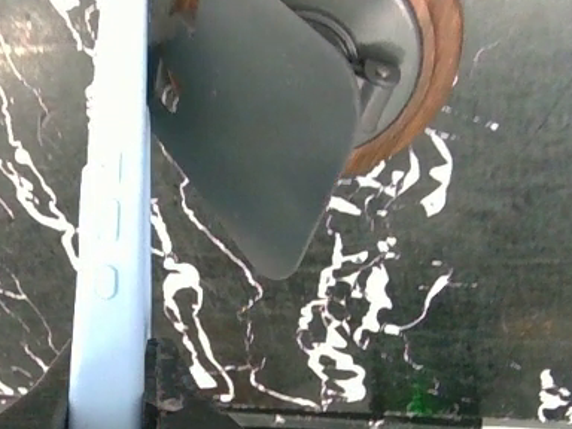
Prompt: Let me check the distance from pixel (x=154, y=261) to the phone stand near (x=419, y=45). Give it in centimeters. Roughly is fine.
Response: 15 centimeters

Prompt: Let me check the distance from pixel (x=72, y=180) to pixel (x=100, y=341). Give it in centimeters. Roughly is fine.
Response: 19 centimeters

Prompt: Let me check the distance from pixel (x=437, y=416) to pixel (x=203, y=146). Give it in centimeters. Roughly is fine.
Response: 21 centimeters

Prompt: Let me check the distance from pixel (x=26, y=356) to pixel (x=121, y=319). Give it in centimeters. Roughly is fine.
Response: 30 centimeters

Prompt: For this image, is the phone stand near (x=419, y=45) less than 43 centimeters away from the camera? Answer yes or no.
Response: Yes

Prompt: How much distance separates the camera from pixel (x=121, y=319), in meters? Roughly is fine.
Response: 0.10 meters

